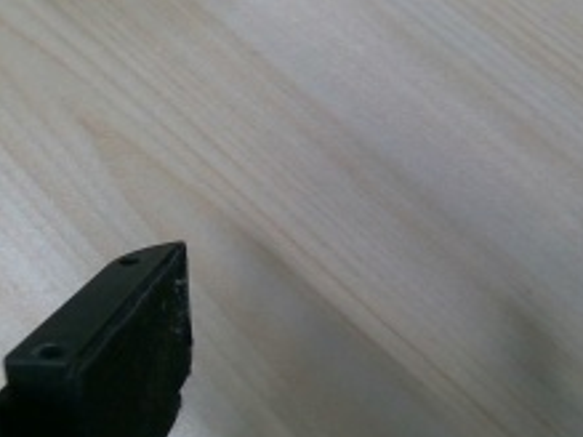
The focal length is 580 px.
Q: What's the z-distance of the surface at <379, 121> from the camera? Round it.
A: 5 inches.
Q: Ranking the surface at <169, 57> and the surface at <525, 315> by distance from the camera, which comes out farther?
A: The surface at <169, 57>.
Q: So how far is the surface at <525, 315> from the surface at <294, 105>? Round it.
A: 3 inches.
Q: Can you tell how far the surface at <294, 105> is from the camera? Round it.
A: 5 inches.
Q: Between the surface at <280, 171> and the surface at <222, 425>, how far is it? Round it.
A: 2 inches.
